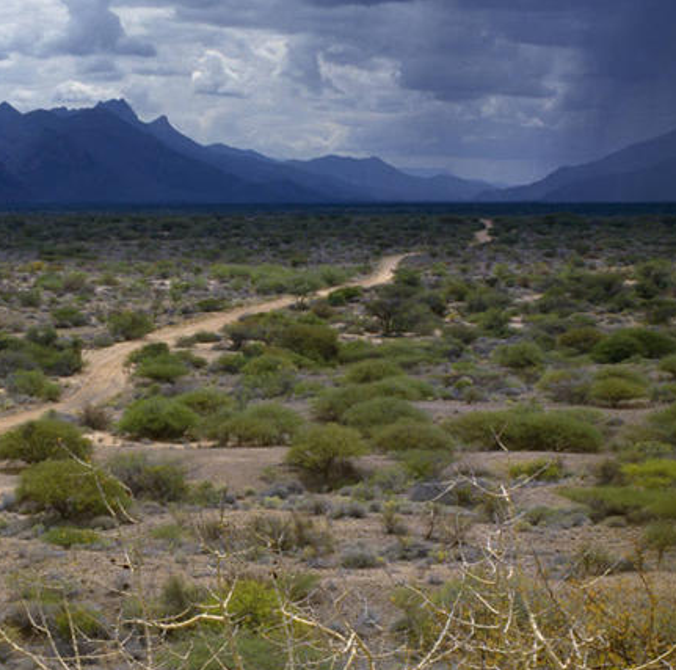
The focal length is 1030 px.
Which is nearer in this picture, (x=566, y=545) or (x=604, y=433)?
(x=566, y=545)

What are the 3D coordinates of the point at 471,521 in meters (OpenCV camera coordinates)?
(2.21, 3.13, 17.28)

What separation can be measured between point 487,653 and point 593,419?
1714 cm

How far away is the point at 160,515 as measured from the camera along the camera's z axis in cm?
1825

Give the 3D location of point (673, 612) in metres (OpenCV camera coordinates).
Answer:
(2.95, 2.46, 9.24)

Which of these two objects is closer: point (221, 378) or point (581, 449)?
point (581, 449)

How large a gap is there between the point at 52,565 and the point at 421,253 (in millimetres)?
64152

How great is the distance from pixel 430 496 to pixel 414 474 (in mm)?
1364

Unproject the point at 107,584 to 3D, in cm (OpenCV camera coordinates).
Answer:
(-322, 349, 1401)

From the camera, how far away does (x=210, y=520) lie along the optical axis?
55.0ft

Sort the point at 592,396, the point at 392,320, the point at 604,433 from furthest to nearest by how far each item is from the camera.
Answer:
the point at 392,320, the point at 592,396, the point at 604,433

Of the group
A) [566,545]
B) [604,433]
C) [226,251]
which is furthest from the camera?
[226,251]

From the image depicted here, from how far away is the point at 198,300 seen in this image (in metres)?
51.0

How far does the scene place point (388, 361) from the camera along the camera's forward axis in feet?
106

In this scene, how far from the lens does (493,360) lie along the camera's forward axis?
3539 centimetres

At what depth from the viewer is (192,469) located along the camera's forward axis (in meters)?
20.8

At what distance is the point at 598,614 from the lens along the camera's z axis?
25.7 ft

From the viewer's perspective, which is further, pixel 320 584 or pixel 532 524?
pixel 532 524

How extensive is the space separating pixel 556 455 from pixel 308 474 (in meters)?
5.10

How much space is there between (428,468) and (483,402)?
26.5ft

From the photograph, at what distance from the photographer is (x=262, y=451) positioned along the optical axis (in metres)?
22.9

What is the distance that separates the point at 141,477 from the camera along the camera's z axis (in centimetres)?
1921

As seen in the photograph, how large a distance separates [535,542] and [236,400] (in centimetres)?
1287
